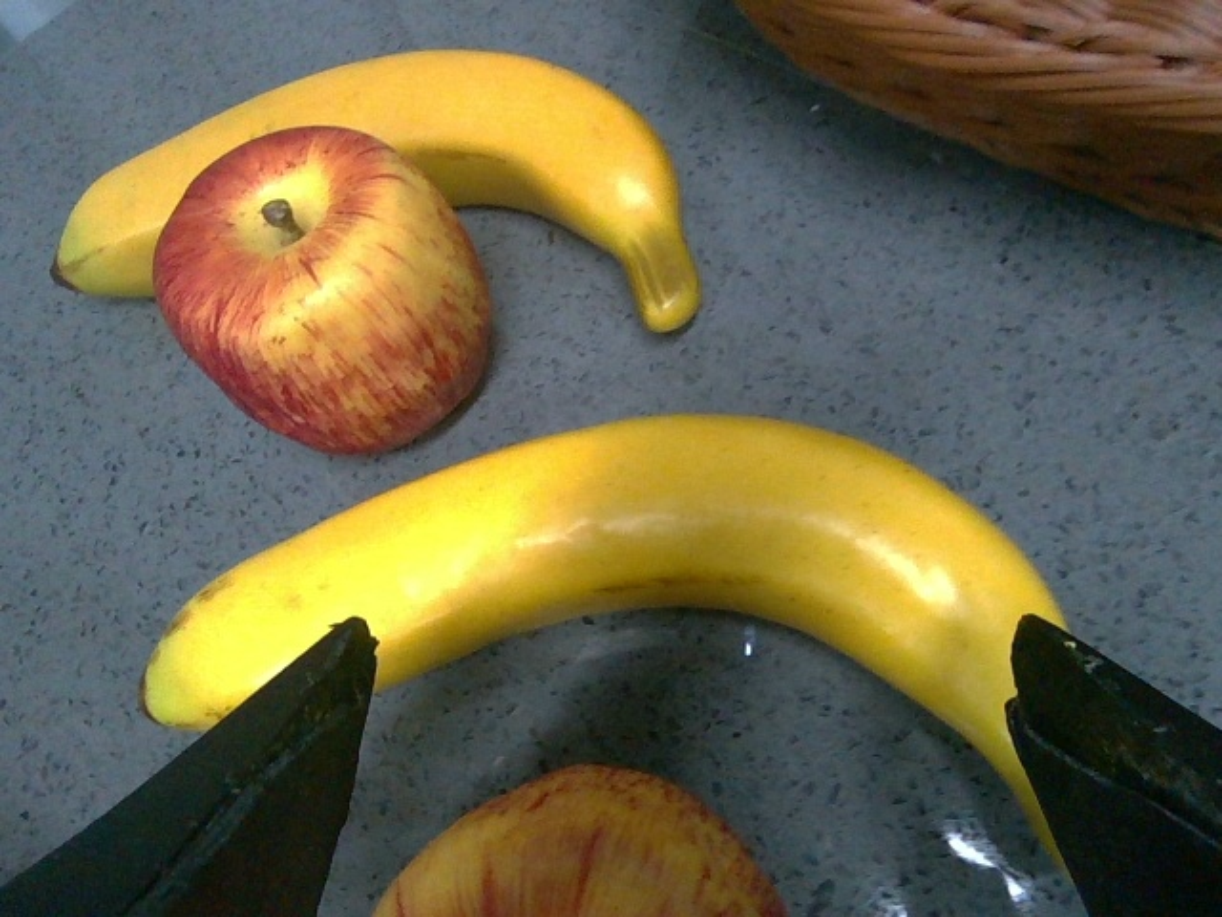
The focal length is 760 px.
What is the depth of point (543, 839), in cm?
10.2
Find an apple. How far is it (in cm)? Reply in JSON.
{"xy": [319, 285], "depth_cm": 15.0}
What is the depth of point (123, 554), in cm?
20.4
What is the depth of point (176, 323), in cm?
15.7
